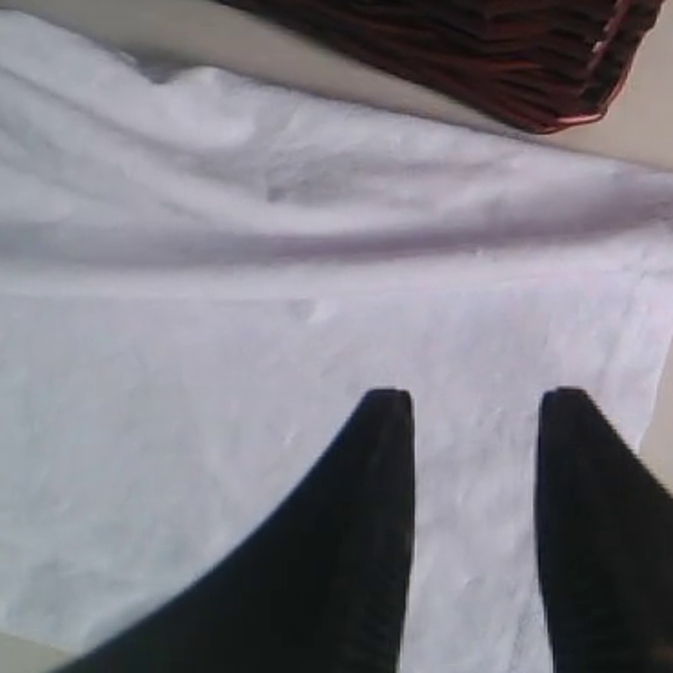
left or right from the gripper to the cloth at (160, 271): left
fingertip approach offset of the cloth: 20.0cm
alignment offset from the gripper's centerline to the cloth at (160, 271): left 11.1cm and down 6.5cm
